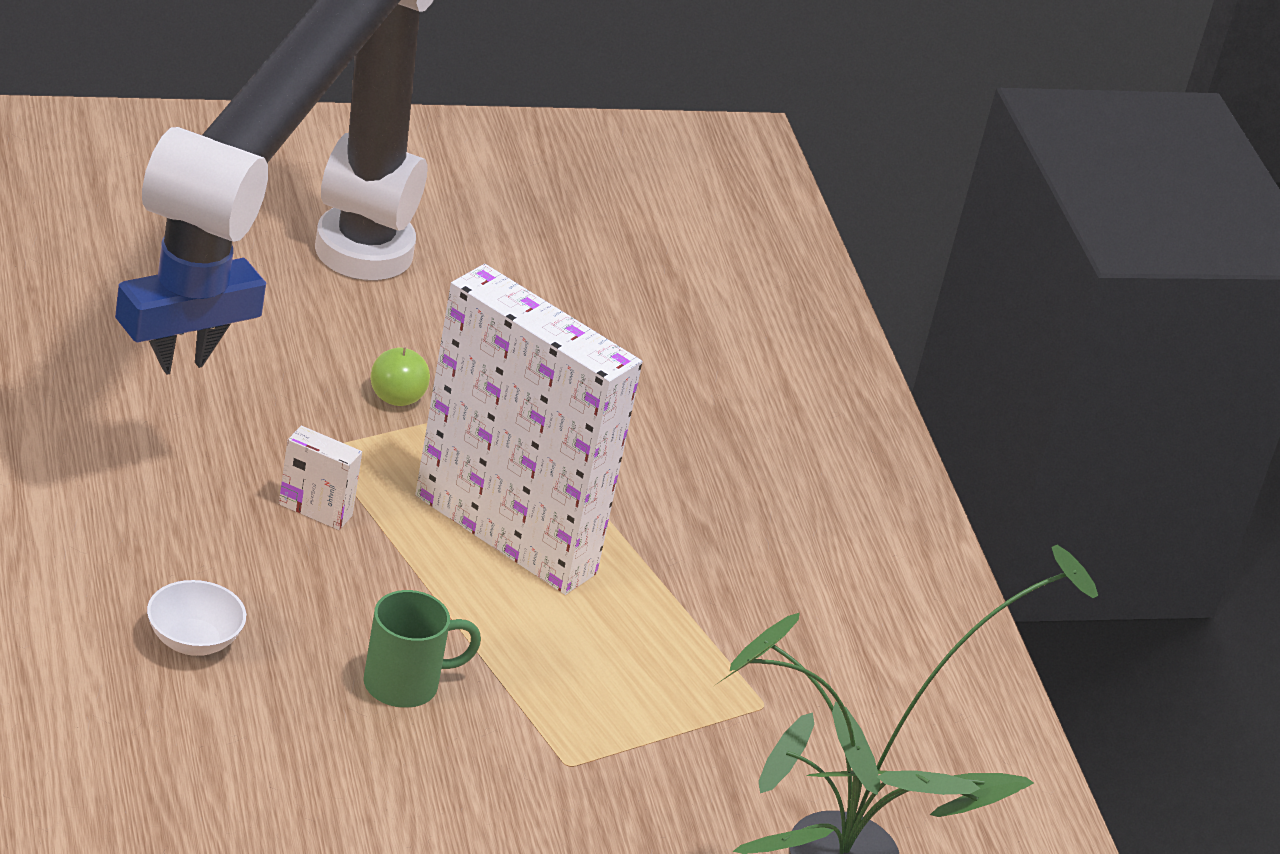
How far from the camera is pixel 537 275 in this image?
3871 mm

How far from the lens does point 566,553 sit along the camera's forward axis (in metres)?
3.40

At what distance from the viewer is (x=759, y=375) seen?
379.1 cm

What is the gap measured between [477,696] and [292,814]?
0.25 metres

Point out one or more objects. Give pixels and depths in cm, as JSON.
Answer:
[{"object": "mug", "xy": [411, 648], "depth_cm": 321.4}, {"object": "box", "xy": [320, 477], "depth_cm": 342.6}]

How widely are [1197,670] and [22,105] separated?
6.239 feet

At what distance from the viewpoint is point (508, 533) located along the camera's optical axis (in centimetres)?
344.8

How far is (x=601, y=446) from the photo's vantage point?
3324 mm

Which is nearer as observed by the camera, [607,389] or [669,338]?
[607,389]

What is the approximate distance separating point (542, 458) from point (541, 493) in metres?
0.04

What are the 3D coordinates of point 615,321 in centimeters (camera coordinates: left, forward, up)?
(2.8, 382.6, 12.0)

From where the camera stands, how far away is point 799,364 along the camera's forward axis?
3.82m

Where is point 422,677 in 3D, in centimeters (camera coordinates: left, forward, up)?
(20.9, 324.3, -24.1)

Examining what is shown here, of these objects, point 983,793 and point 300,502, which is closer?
point 983,793

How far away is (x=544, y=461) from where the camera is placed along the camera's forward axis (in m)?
3.37

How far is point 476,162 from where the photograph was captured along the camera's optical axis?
13.237 ft

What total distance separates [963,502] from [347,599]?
175.0 cm

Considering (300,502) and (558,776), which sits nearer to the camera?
(558,776)
